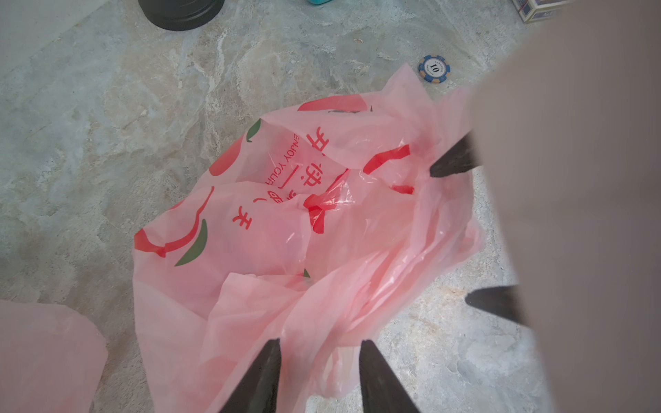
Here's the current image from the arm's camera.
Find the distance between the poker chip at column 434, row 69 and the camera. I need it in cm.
29.5 centimetres.
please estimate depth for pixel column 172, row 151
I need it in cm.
25.8 centimetres.
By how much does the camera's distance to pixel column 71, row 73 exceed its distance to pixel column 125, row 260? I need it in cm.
4.5 centimetres.
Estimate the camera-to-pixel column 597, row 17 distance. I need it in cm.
5.9 centimetres.
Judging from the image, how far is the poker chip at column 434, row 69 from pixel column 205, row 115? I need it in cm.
28.9 centimetres.
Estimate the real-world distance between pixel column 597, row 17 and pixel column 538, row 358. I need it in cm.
27.5 centimetres.
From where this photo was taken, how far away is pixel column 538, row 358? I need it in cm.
22.0 centimetres.
